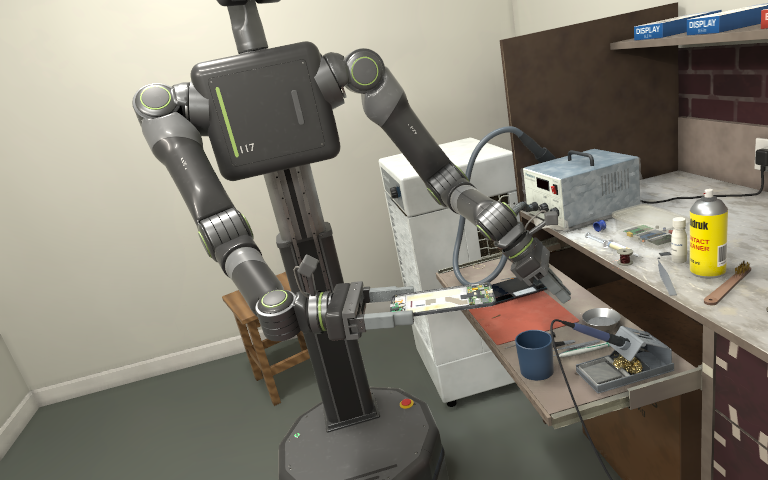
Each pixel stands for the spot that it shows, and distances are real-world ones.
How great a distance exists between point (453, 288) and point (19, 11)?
2.366m

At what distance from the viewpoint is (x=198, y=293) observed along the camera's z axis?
106.41 inches

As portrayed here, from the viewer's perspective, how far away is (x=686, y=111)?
1.604 m

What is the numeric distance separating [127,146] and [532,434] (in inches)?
84.26

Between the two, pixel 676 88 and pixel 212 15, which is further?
pixel 212 15

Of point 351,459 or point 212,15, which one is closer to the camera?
point 351,459

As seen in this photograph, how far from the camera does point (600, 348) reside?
1.087m

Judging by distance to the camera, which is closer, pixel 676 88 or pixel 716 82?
pixel 716 82

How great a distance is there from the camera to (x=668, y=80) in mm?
1575

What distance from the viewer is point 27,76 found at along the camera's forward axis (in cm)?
226.7

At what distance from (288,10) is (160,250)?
131.3cm

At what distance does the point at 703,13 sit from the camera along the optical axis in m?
1.343

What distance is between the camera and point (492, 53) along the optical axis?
2.612 metres

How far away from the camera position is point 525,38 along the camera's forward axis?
145.7 centimetres

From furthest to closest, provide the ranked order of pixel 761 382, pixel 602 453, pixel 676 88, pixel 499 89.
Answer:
pixel 499 89 → pixel 602 453 → pixel 676 88 → pixel 761 382

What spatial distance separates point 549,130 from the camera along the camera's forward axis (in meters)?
1.552

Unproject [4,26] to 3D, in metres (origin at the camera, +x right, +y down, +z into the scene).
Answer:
(-1.602, -0.901, 2.197)

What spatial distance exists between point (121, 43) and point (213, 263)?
109.3 cm

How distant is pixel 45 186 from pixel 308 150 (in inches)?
72.45

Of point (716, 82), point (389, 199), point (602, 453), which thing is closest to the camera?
point (716, 82)

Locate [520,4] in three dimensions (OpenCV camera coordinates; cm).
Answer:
(65.0, -112.1, 247.8)

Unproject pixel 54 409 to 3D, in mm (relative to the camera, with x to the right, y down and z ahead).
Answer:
(-1686, 867, 2663)

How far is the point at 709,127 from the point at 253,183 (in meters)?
1.923
